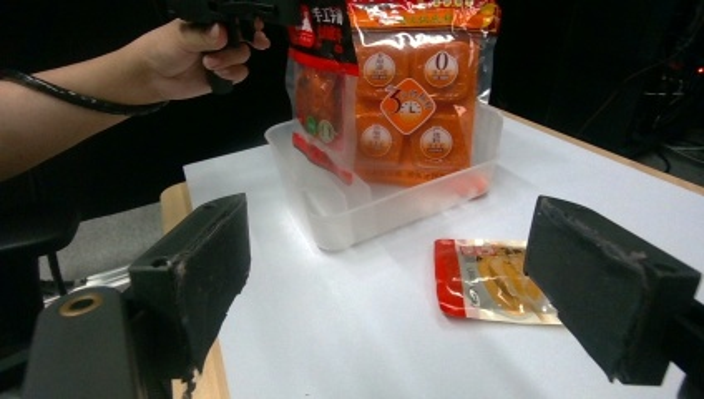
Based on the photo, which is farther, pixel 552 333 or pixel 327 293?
pixel 327 293

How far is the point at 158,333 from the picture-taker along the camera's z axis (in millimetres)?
60

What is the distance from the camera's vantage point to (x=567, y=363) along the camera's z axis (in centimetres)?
24.7

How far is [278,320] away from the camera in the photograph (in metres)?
0.299

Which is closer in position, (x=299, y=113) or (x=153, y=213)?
(x=299, y=113)

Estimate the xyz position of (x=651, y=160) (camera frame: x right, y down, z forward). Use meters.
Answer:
(1.326, -0.169, 1.580)

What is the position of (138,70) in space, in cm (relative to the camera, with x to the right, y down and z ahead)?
(-21.3, -12.9, 36.0)

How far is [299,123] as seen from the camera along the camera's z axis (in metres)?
0.355

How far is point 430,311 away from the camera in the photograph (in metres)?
0.293

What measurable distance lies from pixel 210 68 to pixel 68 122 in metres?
0.160

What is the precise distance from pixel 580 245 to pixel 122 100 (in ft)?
1.417

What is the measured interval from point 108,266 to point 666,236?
1561mm

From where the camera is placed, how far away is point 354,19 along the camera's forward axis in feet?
1.330

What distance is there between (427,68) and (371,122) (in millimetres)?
84

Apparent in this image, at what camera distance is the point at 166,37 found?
341 mm

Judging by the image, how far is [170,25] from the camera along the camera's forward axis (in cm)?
34.2

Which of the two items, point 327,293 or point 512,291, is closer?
point 512,291
